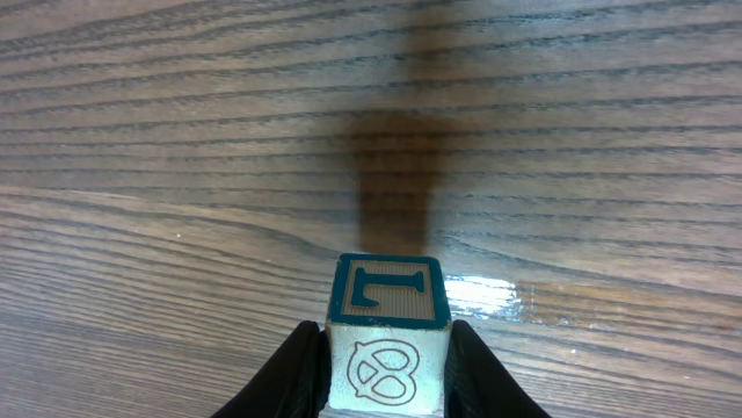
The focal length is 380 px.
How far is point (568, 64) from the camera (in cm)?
10.4
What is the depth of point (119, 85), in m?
0.13
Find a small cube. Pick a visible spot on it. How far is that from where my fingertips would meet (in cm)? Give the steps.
Where the fingertips would meet: at (368, 343), depth: about 9.5 cm
Small cube: at (387, 325), depth: about 8.7 cm
Forward = object depth - fingertip depth = 8.7 - 9.5 = -0.8 cm
Right of the fingertips: about 0.5 cm
Down from the fingertips: about -0.7 cm
Straight-line distance = sqrt(forward^2 + right^2 + down^2) = sqrt((-0.8)^2 + 0.5^2 + (-0.7)^2) = 1.2 cm
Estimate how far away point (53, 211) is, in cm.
15.8
